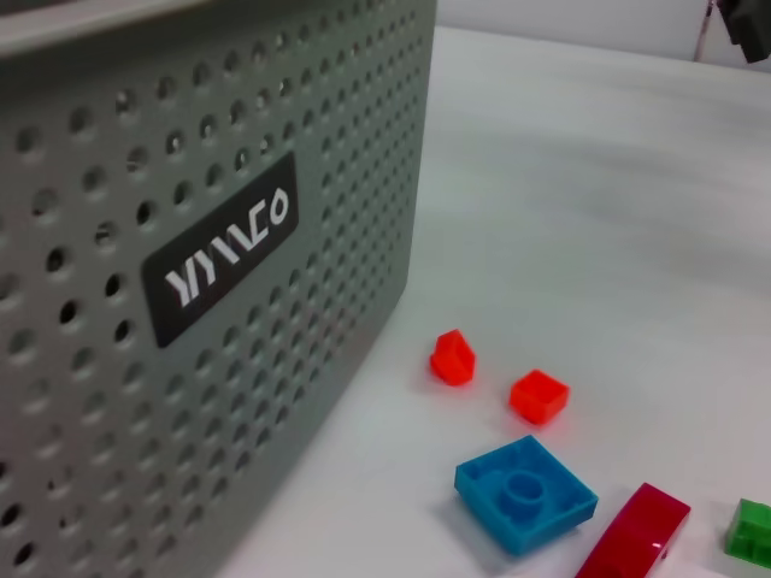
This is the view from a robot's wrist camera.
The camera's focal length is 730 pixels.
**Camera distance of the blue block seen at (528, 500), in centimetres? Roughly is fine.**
Looks like 23 cm.

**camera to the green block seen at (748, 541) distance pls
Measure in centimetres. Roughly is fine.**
About 22 cm.

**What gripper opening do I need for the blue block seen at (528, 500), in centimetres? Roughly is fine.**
Something like 3 cm.

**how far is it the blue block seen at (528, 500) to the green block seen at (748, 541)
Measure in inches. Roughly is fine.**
Estimated: 3 in.

